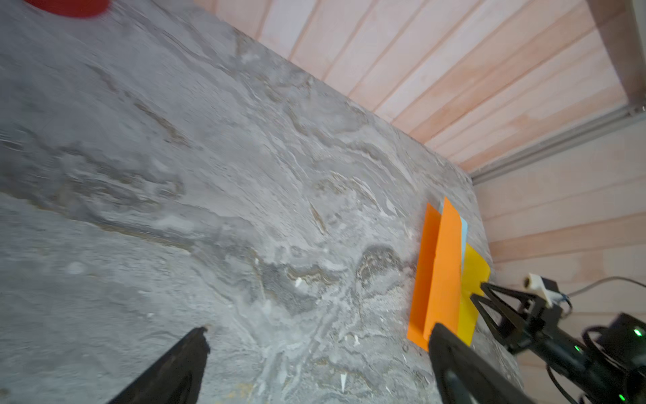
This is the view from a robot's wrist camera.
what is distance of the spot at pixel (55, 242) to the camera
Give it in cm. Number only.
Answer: 18.9
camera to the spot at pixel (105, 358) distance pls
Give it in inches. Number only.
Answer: 7.2
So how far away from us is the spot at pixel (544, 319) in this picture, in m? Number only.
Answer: 0.346
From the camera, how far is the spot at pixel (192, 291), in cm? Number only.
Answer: 23.0
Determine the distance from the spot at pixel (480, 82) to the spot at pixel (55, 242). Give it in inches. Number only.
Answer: 27.8
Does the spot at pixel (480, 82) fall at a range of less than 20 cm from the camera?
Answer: No
